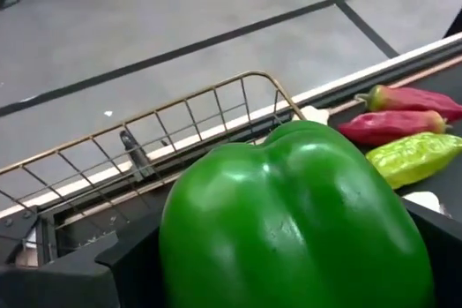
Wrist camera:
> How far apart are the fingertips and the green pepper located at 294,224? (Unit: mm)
Estimated at 45 mm.
